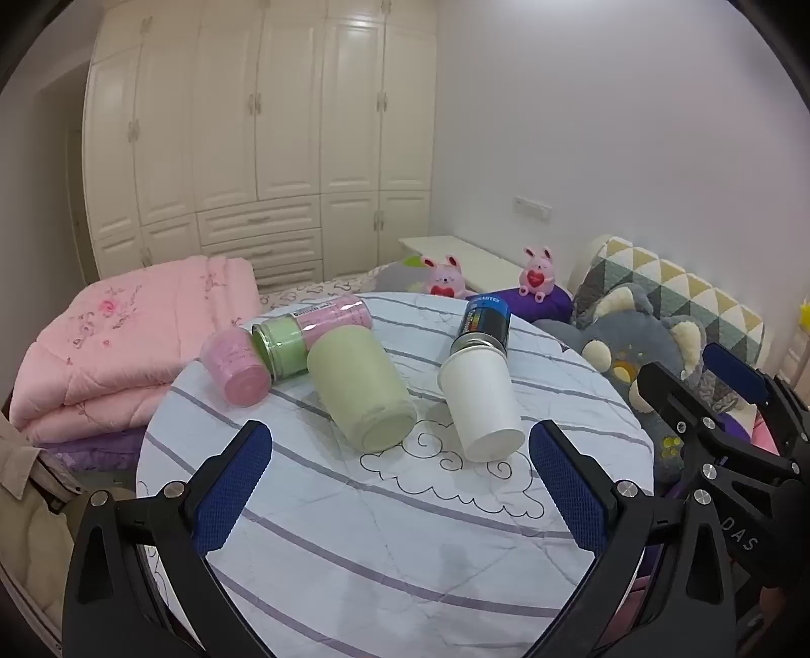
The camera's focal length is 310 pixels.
Input: Could you tell me how long the pale green cup located at (361, 389) is in the real world? A rough figure will do.
Output: around 12 centimetres
Input: Between the pink cup located at (240, 375) and the pink quilt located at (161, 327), what's closest to the camera?
Output: the pink cup
Input: Grasp planning: width of the pale green cup located at (361, 389)? A rough figure will do.
Output: 7 centimetres wide.
Input: Estimate the camera's range to the white paper cup located at (474, 380). A rough figure will do.
Output: I'd say 26 centimetres.
Input: Please give distance of the pink cup located at (240, 375) from the pale green cup located at (361, 389). A rough figure will do.
Output: Roughly 13 centimetres.
Input: distance from the white paper cup located at (474, 380) to the pink quilt located at (161, 327)? A rough figure will do.
Output: Around 89 centimetres, point to point.
